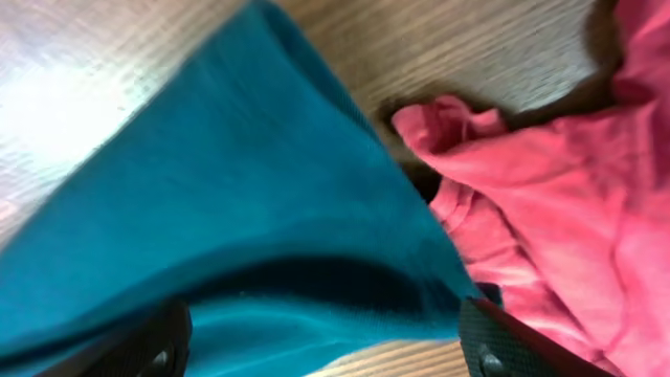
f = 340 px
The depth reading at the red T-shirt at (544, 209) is 11.7 centimetres.
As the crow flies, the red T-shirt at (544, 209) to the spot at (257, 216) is 11.3 centimetres.
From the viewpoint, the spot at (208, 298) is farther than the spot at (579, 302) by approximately 3.9 centimetres.
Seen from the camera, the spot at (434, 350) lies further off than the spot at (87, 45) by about 6.3 centimetres.
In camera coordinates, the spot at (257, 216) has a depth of 15.3 centimetres.
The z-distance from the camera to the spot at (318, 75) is 12.3 centimetres.
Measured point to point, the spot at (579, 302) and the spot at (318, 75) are 13.7 centimetres apart.
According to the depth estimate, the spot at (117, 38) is 12.7 centimetres from the camera.
